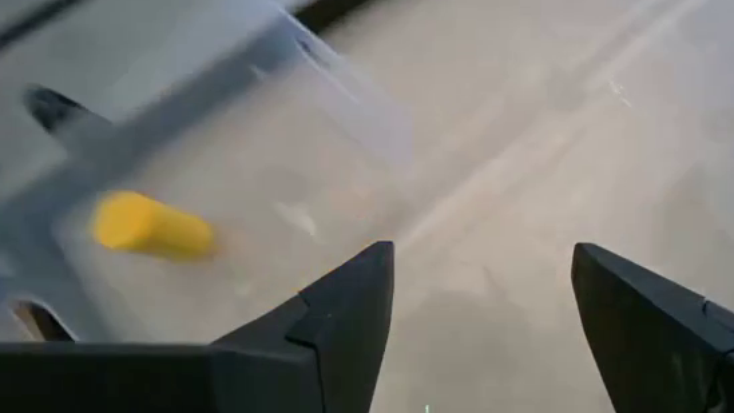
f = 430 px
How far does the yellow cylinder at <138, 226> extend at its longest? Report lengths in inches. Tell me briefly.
My estimate is 2.5in.

